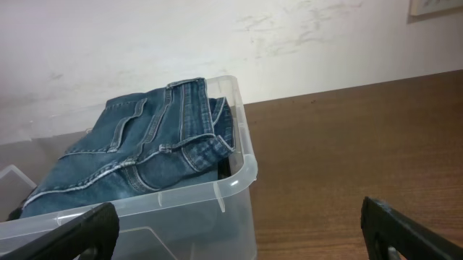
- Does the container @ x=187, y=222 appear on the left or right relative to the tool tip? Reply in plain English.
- That's left.
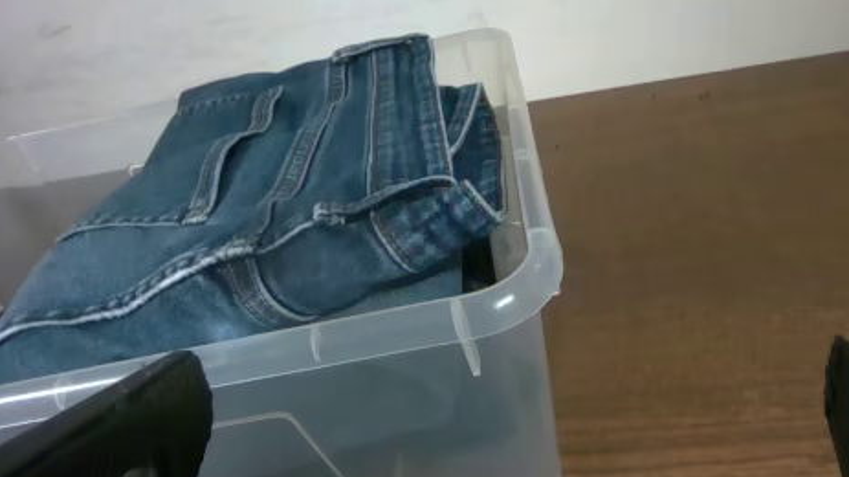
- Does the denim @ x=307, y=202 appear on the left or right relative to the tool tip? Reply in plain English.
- That's left.
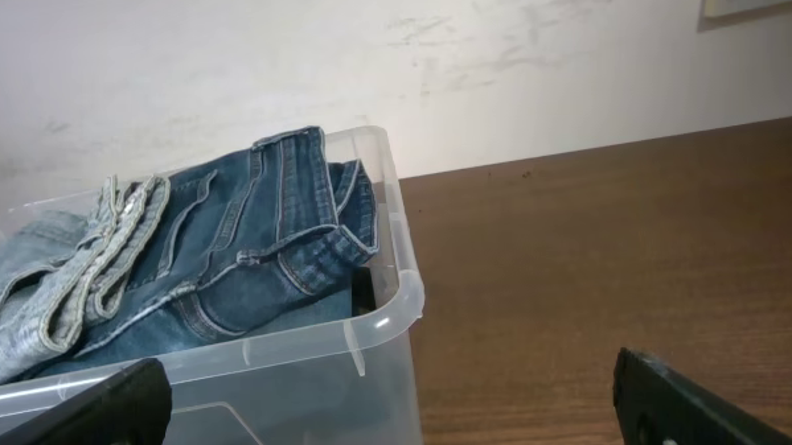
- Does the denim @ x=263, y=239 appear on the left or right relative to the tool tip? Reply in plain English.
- That's left.
